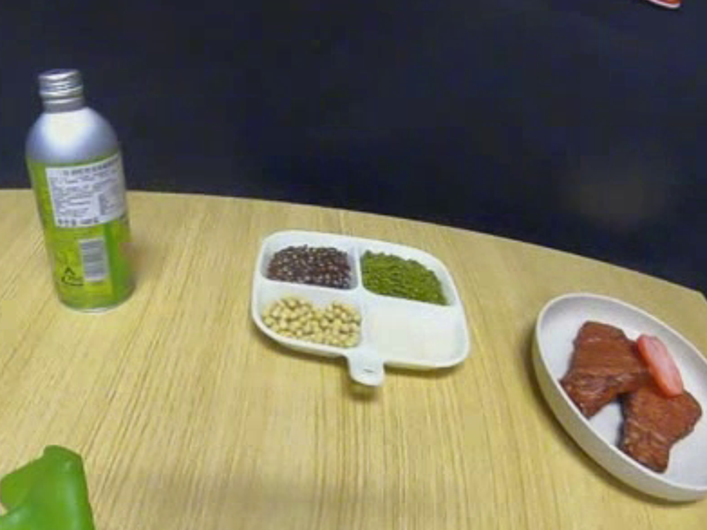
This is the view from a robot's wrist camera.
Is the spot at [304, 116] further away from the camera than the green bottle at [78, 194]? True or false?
true
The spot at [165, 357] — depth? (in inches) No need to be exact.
15 in
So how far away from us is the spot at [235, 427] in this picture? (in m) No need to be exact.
0.33 m
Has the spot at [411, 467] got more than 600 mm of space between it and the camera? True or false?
false
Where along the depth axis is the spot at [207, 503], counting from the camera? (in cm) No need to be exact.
28 cm
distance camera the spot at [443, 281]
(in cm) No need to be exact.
49 cm
